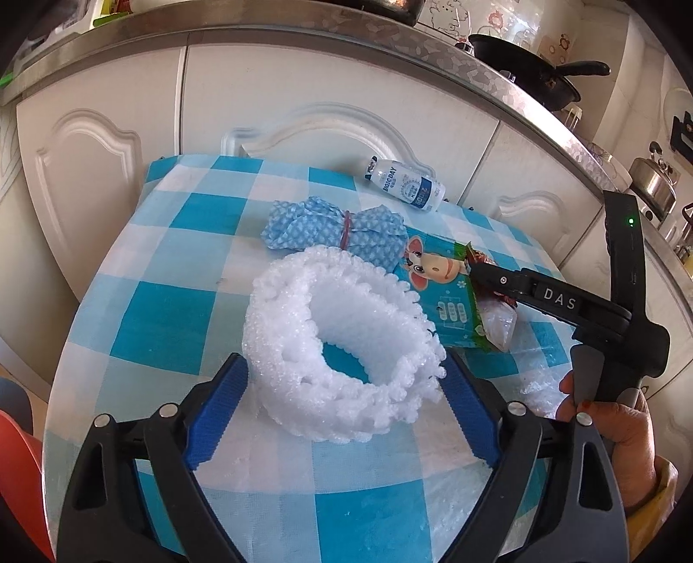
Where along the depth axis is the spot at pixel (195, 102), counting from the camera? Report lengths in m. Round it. 0.22 m.
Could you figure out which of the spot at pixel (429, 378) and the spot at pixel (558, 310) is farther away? The spot at pixel (558, 310).
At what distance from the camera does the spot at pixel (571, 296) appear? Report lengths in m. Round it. 0.11 m.
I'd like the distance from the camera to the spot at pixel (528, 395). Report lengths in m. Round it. 0.16 m.
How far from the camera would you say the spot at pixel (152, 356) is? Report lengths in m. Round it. 0.11 m.
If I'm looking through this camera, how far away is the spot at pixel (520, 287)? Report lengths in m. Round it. 0.15 m.
